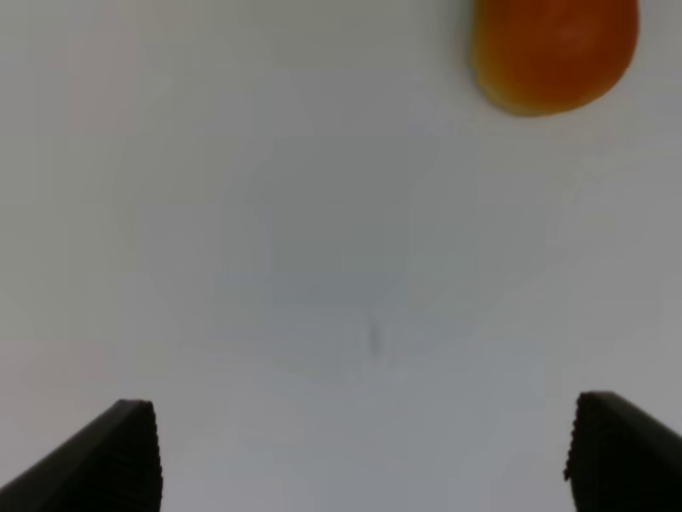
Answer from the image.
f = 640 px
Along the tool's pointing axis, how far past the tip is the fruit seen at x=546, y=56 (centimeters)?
14.7
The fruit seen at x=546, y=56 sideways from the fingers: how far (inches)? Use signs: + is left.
-2.8
